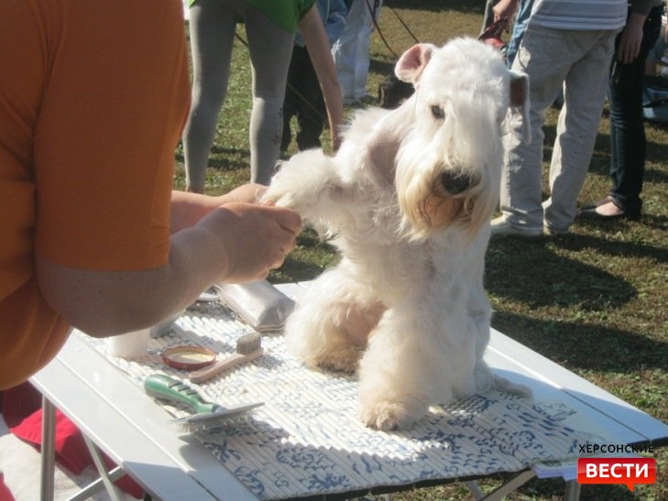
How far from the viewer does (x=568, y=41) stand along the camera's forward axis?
4895mm

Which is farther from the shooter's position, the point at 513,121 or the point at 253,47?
the point at 253,47

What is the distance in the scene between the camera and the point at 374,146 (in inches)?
95.3

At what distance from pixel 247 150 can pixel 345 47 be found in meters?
2.26

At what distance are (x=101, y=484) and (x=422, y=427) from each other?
0.90 metres

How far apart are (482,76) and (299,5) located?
7.15ft

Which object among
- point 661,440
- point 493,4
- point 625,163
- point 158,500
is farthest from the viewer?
point 493,4

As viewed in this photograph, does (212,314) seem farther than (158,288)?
Yes

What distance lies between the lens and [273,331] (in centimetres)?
273

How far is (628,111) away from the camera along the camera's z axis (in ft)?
19.2

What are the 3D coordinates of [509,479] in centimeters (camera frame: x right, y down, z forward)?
(40, 53, 212)

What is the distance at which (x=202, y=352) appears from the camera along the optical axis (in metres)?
2.44

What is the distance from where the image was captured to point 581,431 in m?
2.24

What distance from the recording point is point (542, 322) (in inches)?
173

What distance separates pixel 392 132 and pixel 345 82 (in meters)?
6.53

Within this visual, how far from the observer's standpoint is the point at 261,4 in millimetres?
4097

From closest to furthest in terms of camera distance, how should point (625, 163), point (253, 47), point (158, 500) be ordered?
point (158, 500)
point (253, 47)
point (625, 163)

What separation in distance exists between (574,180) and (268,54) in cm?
214

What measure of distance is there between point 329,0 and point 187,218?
5.79 meters

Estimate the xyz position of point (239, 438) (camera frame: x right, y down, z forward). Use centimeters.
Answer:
(-21, 41, 203)

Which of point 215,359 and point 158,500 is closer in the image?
point 158,500

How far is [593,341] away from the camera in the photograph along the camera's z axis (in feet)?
13.9

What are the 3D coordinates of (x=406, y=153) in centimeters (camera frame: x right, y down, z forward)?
(18, -24, 228)
